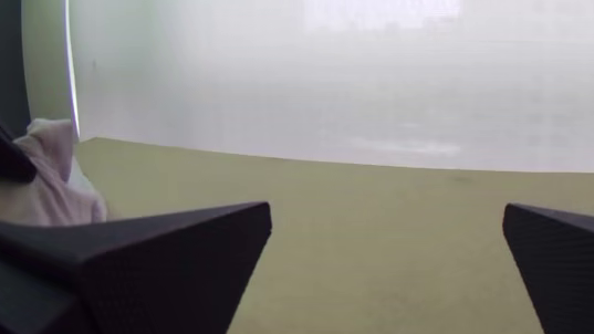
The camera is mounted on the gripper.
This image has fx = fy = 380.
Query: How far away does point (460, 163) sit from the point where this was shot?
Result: 636 millimeters
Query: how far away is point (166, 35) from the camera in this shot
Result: 864 millimeters
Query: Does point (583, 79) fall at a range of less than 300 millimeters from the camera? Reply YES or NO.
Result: NO
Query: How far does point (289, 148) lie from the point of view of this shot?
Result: 794 millimeters
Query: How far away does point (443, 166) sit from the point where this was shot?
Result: 654 millimeters
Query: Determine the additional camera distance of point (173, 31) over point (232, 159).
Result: 179 millimeters
